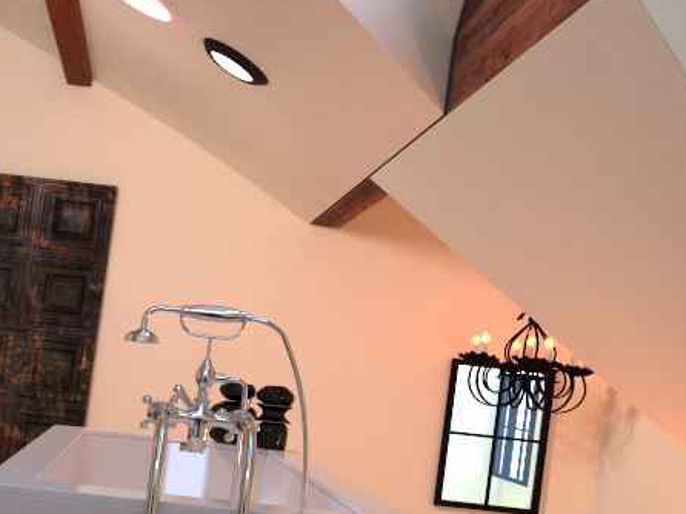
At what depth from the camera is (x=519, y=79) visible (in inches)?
109

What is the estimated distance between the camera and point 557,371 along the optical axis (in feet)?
18.2

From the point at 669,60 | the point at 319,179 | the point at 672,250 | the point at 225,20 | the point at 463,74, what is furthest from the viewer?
the point at 319,179

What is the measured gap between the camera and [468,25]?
10.7 ft

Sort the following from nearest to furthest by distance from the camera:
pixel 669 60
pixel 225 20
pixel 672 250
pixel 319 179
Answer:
pixel 669 60, pixel 672 250, pixel 225 20, pixel 319 179

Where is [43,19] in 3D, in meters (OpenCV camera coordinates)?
(-1.14, -0.91, 5.18)

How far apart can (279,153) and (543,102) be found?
91.7 inches

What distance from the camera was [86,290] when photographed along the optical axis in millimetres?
5678

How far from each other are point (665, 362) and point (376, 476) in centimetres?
307

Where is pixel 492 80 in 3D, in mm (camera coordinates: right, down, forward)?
(305, -363, 2917)

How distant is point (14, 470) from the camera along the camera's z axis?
2566mm

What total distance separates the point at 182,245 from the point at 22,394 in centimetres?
93

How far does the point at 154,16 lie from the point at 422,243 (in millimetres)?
2131

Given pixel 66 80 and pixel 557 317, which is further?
pixel 66 80

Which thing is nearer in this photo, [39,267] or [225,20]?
[225,20]

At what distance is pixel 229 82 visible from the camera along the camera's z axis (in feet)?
14.6

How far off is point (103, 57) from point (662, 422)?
2902 millimetres

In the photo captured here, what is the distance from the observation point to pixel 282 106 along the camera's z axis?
14.1 ft

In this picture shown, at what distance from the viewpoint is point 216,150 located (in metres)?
5.72

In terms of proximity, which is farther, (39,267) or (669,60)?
(39,267)

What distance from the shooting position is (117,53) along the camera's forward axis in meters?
5.04

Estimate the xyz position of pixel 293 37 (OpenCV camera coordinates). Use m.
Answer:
(-0.13, -0.56, 3.56)

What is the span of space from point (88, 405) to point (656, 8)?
3983 mm
